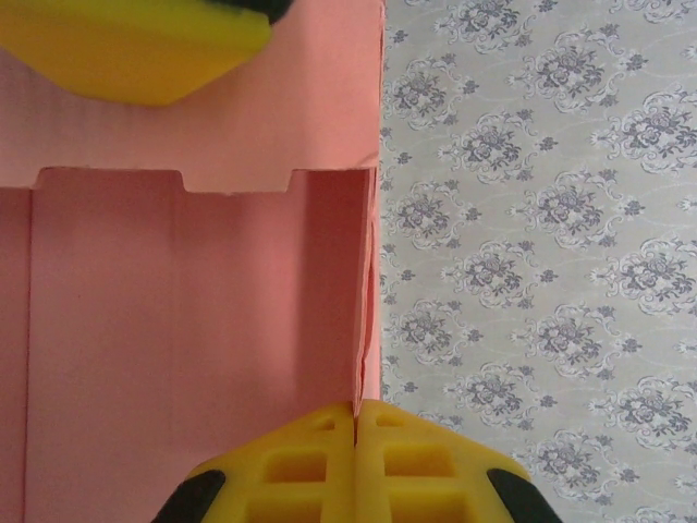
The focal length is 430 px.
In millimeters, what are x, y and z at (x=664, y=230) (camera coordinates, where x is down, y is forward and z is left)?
(-26, 342, -256)

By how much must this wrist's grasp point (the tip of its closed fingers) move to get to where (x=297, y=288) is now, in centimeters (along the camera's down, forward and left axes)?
(-2.7, 4.1, 1.8)

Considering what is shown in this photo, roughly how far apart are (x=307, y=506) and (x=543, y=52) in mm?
410

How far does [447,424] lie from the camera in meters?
0.426

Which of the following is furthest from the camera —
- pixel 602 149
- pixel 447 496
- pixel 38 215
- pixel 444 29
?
pixel 444 29

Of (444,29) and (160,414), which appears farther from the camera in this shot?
(444,29)

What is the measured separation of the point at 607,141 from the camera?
35.2cm

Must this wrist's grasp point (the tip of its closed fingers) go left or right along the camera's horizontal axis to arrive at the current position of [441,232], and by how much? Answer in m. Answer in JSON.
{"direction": "right", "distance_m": 0.088}

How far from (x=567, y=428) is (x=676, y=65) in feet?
1.033

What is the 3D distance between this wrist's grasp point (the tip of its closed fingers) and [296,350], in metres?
0.045

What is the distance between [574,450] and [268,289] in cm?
37.4

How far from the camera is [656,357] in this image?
1.156ft

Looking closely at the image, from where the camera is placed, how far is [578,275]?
370 millimetres

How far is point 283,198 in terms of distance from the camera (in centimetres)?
13.6

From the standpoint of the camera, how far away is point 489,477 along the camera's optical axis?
6.1 centimetres

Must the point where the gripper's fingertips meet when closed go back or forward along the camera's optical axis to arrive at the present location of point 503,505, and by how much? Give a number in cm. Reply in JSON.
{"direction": "back", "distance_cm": 3.9}

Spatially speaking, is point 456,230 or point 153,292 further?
point 456,230

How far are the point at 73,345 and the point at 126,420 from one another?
30mm

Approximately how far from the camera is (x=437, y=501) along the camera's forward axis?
5.9 centimetres

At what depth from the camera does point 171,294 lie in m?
0.139

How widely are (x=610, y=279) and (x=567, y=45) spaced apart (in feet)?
0.662

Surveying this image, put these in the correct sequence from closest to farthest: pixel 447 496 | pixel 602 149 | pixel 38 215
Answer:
pixel 447 496, pixel 38 215, pixel 602 149

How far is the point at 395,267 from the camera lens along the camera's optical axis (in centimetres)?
43.2

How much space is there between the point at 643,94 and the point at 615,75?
0.026m

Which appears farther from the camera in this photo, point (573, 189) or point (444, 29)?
point (444, 29)

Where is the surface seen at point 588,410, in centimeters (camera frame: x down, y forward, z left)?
(13.2, 37.6, -21.3)

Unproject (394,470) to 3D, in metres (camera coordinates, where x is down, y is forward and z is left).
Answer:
(0.036, 0.072, -0.008)
